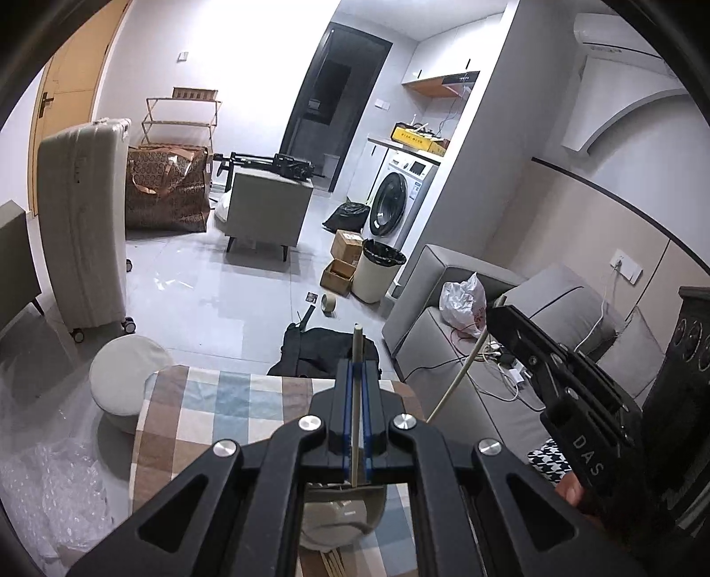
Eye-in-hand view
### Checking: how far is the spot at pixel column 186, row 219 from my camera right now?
1393 millimetres

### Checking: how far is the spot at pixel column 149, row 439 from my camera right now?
308 millimetres

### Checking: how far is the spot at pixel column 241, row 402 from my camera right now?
444 millimetres

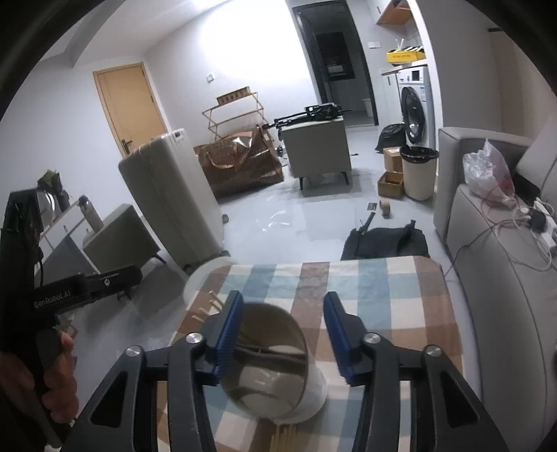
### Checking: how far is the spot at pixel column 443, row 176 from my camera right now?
665 millimetres

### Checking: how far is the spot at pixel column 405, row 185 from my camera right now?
1135 millimetres

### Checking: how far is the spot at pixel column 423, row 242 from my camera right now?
722 millimetres

